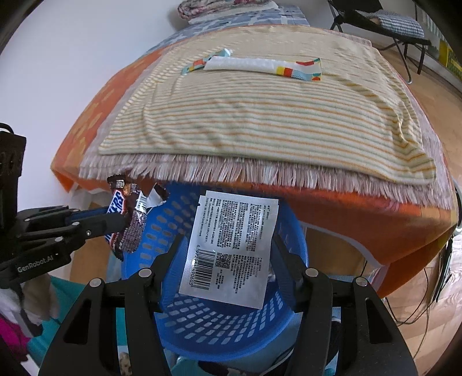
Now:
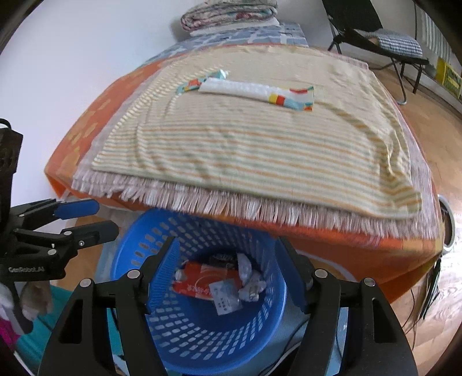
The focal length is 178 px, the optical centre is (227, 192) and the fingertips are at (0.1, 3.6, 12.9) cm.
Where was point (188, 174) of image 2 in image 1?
[199, 144]
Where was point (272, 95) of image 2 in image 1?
[279, 67]
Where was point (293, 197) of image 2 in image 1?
[310, 160]
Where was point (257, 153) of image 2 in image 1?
[269, 120]
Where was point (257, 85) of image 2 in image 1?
[263, 59]
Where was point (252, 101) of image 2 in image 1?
[259, 74]
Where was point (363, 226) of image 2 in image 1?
[382, 190]
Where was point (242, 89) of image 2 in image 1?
[248, 64]
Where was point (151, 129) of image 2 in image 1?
[158, 108]
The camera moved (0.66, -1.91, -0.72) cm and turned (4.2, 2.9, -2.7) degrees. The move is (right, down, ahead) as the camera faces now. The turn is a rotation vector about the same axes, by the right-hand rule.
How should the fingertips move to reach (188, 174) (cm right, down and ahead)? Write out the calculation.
Same point in image 1: (199, 144)
Lens distortion: small
With the camera's turn undone = (199, 144) rotated by (-4.2, -2.9, 2.7) degrees = (192, 156)
Shift in y = 156 − 174 = -18 px
Pixels from centre = 156 − 192 = -36 px
Depth = (focal length × move down − pixels from centre × move ahead) / shift = (178 × (-1.91) − (-36) × (-0.72)) / (-18) = (-339.98 − 25.92) / (-18) = -365.9 / (-18) = 20.3 cm
Right of the camera ≈ -4.6 cm
Down from the camera ≈ -2.1 cm
From the fingertips = (right, down, depth) − fingertips = (-4.6, -2.1, 20.3) − (0.1, 3.6, 12.9) = (-4.7, -5.7, 7.4) cm
If I closed now, would that point be between the fingertips? no
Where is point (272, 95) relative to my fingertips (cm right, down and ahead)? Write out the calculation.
Same point in image 1: (279, 67)
Lens distortion: too large to triangulate
Depth ≈ 22.6 cm
Right of the camera ≈ 6.6 cm
Down from the camera ≈ -14.1 cm
From the fingertips = (right, down, depth) − fingertips = (6.6, -14.1, 22.6) − (0.1, 3.6, 12.9) = (6.5, -17.7, 9.7) cm
If I closed now, would that point be between the fingertips? no
